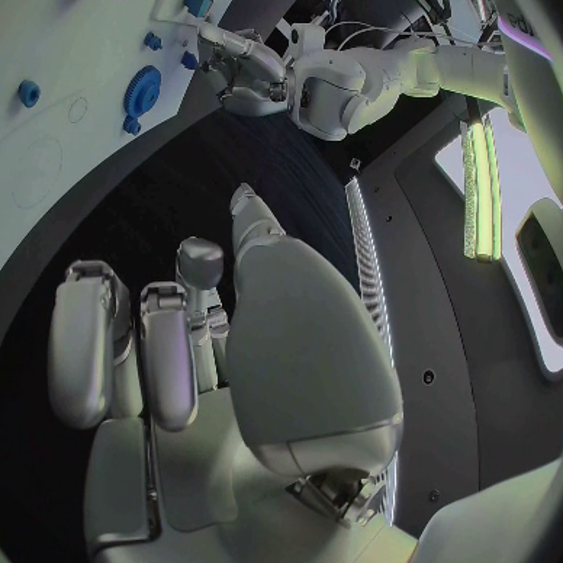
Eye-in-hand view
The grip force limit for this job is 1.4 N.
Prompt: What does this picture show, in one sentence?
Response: A wide-angle view over a grey robotic hand, with another robotic arm reaching toward a pale panel that has blue parts on it.

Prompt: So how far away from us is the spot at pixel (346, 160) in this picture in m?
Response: It's 2.71 m away.

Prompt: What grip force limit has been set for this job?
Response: 1.4 N

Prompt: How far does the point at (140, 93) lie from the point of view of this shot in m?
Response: It's 0.16 m away.

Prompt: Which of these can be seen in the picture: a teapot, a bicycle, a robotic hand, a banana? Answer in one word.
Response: Hand

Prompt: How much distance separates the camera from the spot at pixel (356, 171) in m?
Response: Maybe 2.79 m.

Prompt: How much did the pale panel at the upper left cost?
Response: The photo can't show what the panel cost.

